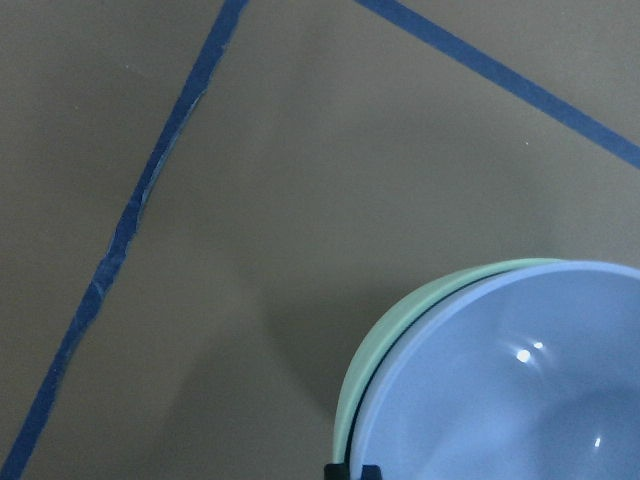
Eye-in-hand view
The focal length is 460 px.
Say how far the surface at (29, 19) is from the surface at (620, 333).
28.8 cm
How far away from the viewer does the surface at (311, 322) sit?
22.9 cm
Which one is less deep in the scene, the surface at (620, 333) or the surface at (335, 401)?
the surface at (620, 333)
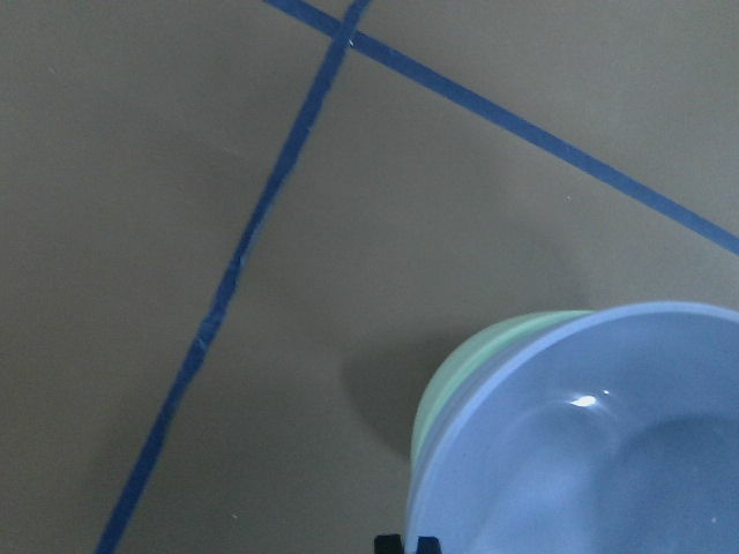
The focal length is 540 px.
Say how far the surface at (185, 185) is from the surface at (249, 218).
3.6 cm
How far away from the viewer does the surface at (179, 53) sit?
26.5 cm
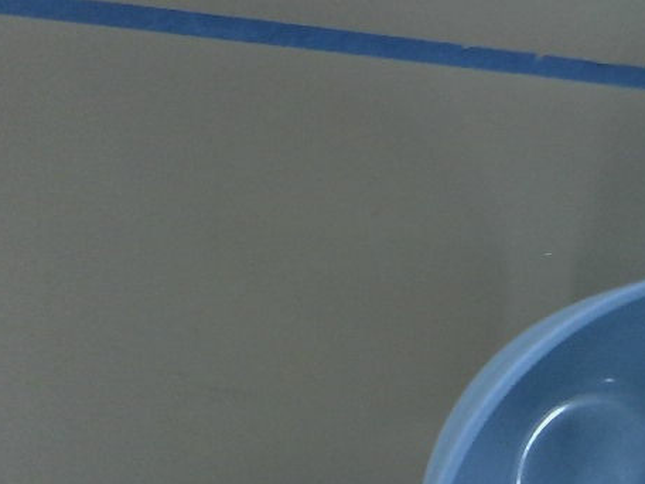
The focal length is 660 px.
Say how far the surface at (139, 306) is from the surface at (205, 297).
2.9 cm
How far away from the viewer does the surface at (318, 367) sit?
29.6 cm
